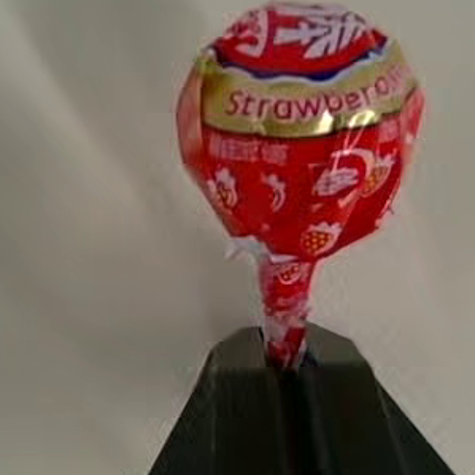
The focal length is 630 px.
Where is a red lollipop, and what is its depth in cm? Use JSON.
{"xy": [297, 132], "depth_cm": 6.7}
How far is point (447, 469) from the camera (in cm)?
6.8
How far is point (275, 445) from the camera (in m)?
0.07
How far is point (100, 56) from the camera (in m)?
0.10
